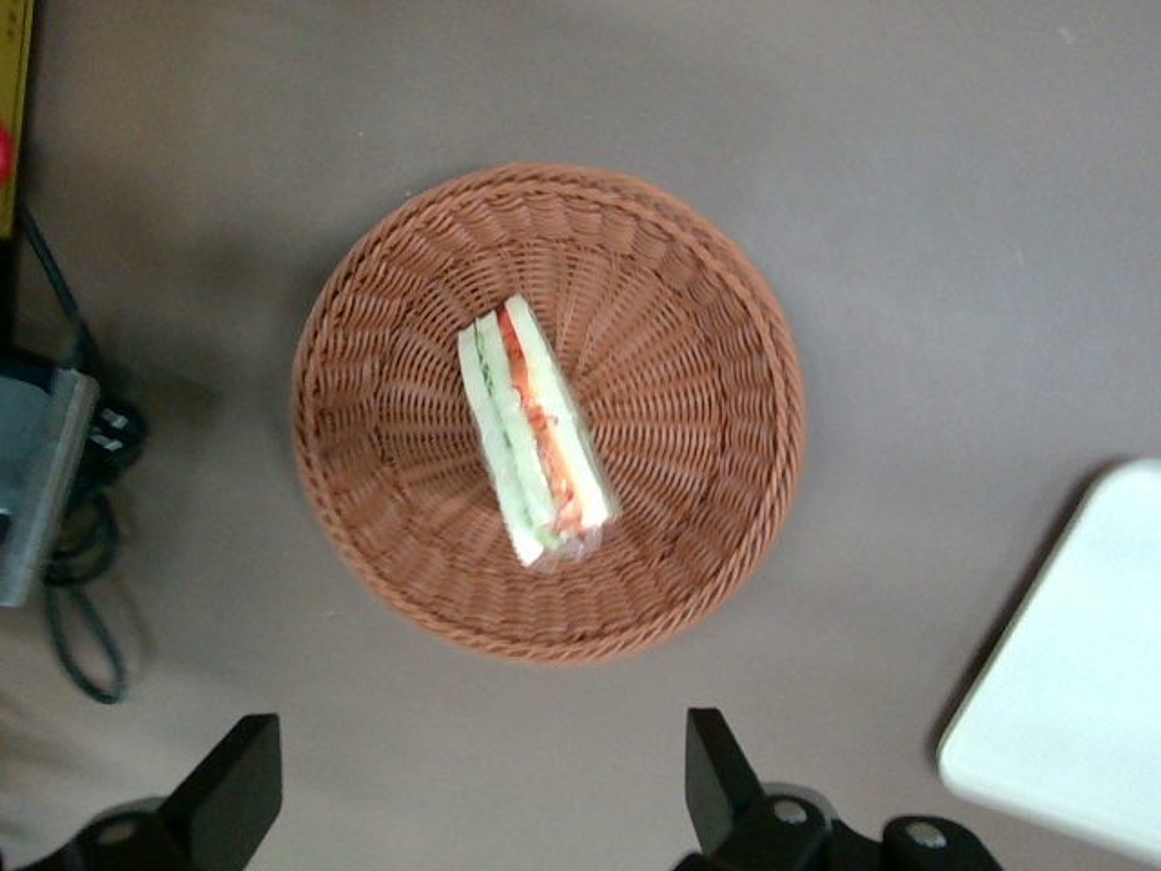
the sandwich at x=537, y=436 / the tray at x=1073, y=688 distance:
16.9 inches.
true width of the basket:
11.5 inches.
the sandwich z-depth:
14.3 inches.
